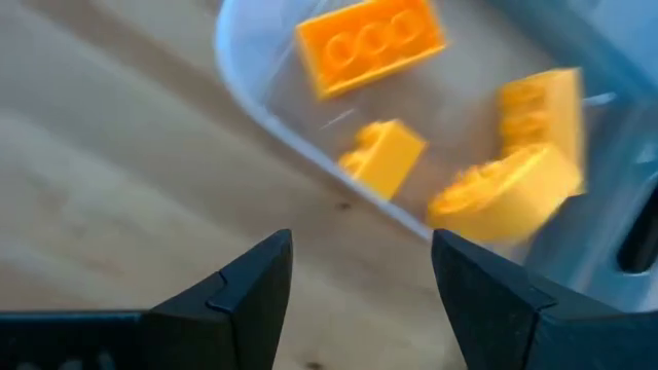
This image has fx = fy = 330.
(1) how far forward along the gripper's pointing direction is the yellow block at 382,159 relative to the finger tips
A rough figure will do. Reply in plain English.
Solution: Looking down the gripper's axis, the fingertips are behind the yellow block at 382,159 by 5 centimetres.
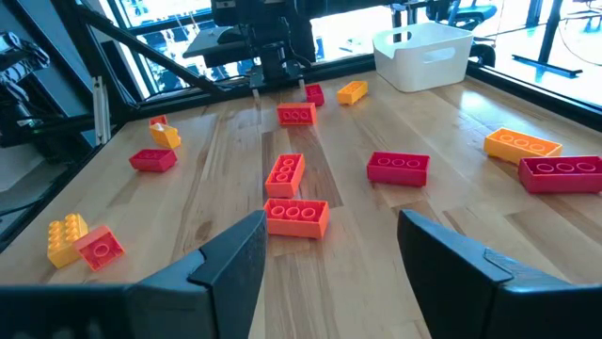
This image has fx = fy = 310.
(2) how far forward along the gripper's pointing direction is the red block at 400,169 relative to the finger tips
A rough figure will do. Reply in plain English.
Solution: Looking down the gripper's axis, the fingertips are behind the red block at 400,169 by 21 centimetres.
